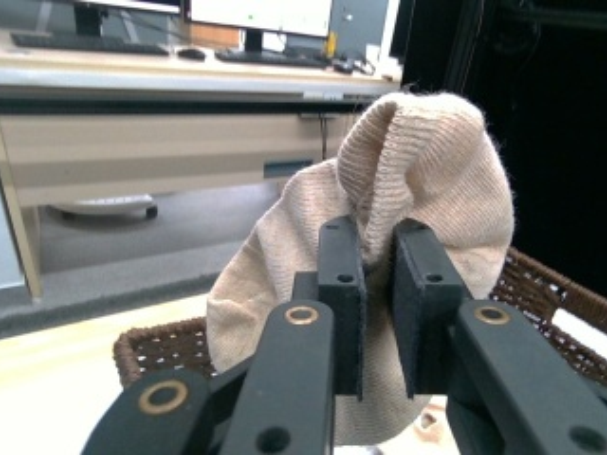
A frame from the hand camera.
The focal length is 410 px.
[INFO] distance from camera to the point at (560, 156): 1.34 m.
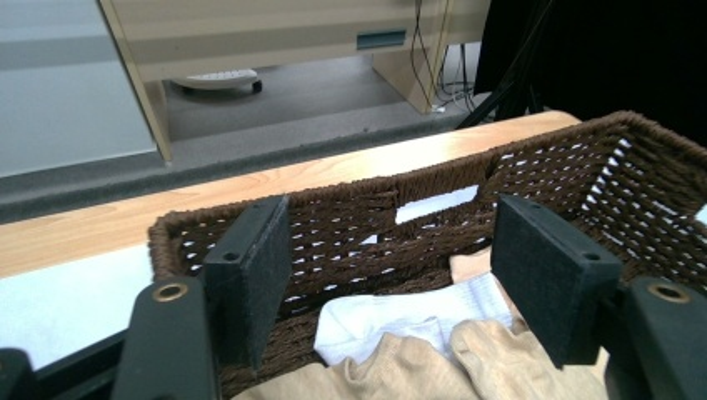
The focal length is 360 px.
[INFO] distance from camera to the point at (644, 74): 1.19 m.
